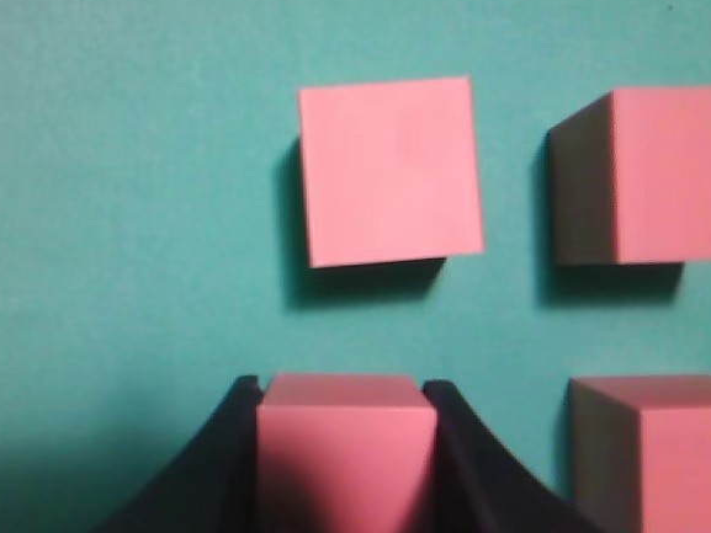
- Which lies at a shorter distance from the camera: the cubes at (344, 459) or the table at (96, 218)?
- The cubes.
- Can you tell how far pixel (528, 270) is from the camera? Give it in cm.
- 13.4 cm.
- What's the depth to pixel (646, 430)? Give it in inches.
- 4.2 in.
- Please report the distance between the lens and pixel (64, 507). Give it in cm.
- 13.0 cm.
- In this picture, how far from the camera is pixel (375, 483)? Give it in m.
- 0.103 m.
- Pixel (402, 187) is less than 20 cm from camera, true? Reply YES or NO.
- YES.
